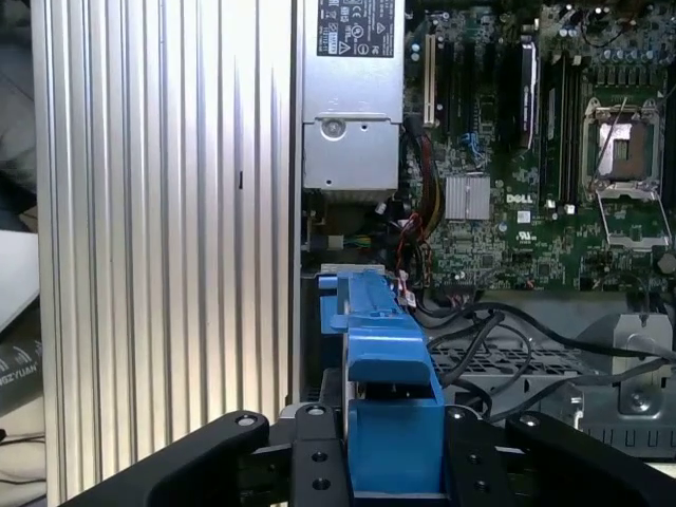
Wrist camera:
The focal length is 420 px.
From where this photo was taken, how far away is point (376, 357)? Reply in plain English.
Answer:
Looking through the camera, point (376, 357) is about 0.099 metres away.
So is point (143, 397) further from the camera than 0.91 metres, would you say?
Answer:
Nope.
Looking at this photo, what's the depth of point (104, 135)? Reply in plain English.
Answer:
In this image, the depth of point (104, 135) is roughly 0.429 metres.
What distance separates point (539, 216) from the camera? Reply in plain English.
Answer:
Along the camera's viewing axis, point (539, 216) is 0.418 metres out.
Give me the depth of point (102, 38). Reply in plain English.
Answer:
By my estimate, point (102, 38) is 0.428 metres from the camera.
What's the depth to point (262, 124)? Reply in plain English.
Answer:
From the viewpoint of this photo, point (262, 124) is 0.436 metres away.
